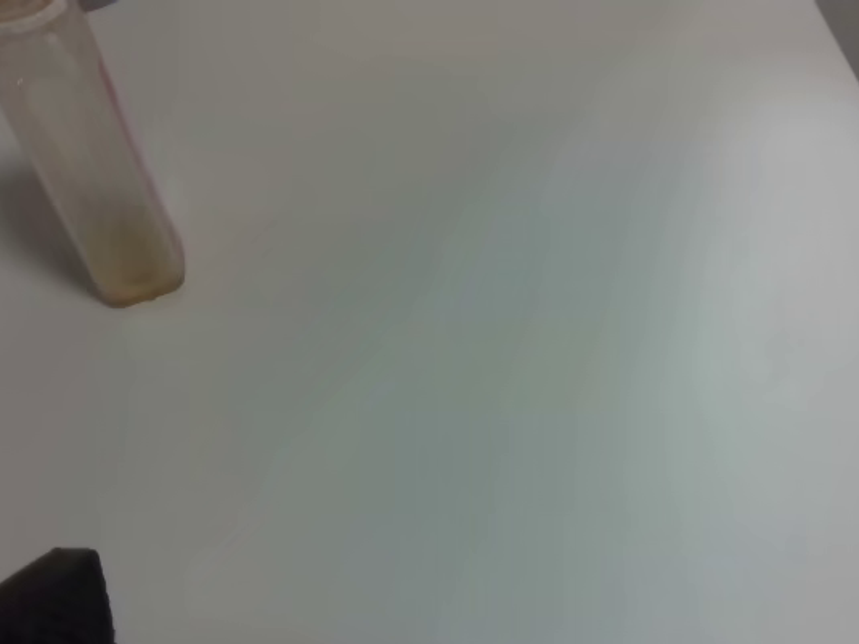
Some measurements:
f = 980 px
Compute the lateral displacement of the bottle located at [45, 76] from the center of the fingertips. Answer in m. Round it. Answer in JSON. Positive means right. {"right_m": -0.16}
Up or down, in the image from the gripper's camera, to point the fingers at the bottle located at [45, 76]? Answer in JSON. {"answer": "up"}
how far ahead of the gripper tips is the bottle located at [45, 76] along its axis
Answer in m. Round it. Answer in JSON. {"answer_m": 0.28}
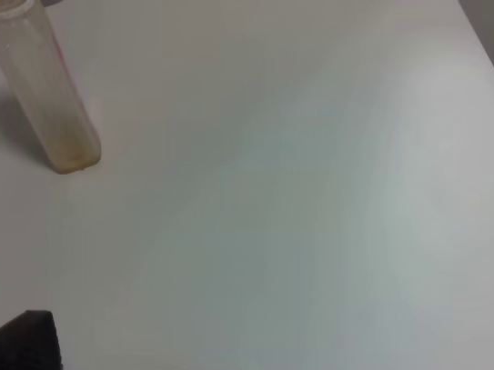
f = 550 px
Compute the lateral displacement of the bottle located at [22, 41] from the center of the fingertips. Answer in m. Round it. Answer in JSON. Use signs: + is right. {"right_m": -0.16}
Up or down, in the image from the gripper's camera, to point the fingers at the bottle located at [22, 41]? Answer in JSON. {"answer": "up"}
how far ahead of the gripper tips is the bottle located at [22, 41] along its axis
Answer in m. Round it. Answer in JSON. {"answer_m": 0.28}
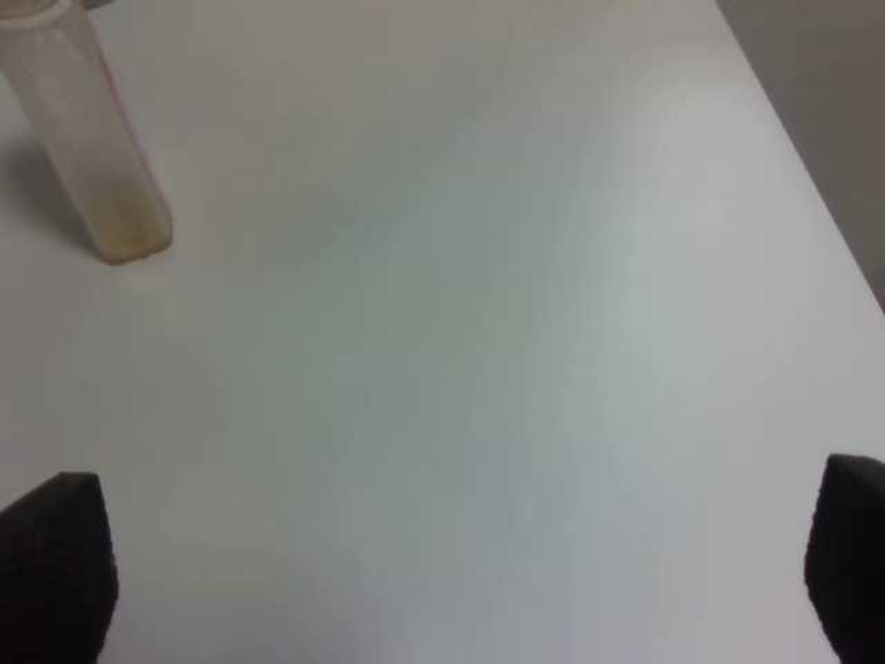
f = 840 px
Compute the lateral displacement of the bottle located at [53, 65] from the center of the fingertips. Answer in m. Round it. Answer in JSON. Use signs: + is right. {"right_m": -0.16}
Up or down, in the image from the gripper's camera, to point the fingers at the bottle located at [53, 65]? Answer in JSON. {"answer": "up"}
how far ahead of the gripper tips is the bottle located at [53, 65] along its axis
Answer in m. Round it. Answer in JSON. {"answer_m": 0.28}
